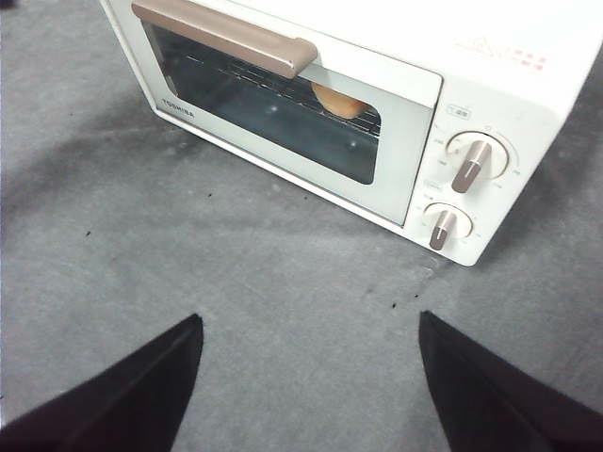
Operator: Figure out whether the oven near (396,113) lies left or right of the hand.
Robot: right
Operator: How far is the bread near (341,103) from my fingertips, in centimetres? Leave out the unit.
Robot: 24.7
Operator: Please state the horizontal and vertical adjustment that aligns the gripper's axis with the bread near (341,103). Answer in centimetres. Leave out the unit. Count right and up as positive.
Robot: (2.5, 4.1)
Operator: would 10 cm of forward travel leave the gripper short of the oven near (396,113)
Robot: yep
